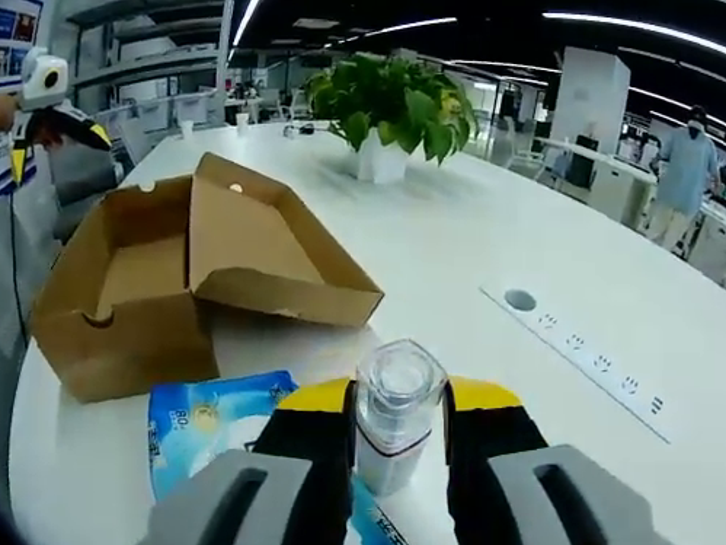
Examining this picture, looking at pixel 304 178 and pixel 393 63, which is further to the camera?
pixel 304 178

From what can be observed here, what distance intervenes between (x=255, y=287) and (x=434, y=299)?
0.206 m

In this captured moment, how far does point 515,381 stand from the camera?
0.236 m

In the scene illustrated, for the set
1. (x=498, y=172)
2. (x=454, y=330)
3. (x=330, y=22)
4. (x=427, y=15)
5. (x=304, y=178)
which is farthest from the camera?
(x=330, y=22)

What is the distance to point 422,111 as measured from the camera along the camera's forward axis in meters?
0.492

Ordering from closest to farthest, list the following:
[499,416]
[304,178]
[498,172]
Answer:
[499,416] → [304,178] → [498,172]

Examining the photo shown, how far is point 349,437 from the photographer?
8.1 centimetres

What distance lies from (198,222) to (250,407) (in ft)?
0.612

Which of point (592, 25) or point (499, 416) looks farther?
point (592, 25)

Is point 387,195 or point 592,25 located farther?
point 592,25

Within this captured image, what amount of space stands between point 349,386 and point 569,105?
5.797 m

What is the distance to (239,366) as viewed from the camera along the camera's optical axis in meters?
0.241

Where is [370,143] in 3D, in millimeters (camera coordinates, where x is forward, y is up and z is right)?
(601, 268, 11)

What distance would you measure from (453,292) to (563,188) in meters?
4.225

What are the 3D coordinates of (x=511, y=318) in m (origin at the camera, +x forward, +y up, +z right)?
(0.306, -0.053, 0.160)

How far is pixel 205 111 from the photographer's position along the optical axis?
183.3 centimetres

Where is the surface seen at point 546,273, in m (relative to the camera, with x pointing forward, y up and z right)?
(0.385, -0.006, 0.261)

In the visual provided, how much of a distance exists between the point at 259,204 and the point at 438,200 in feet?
1.155

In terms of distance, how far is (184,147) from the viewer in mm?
993

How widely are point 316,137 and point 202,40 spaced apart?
3.851 m

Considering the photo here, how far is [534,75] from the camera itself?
4.250 meters

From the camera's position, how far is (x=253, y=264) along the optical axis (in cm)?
27.0

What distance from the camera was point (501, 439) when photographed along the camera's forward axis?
0.066 metres
